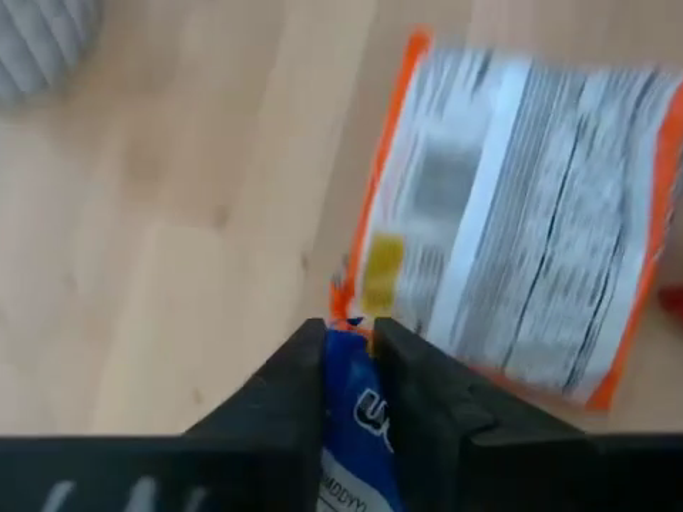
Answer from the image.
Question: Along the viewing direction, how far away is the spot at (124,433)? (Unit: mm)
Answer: 227 millimetres

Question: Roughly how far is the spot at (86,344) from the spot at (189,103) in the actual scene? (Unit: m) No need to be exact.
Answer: 0.14 metres

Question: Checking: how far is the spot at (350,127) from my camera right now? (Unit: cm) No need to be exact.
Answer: 23 centimetres

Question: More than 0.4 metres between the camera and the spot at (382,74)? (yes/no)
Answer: no

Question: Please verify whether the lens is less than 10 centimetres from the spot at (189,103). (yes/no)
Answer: no

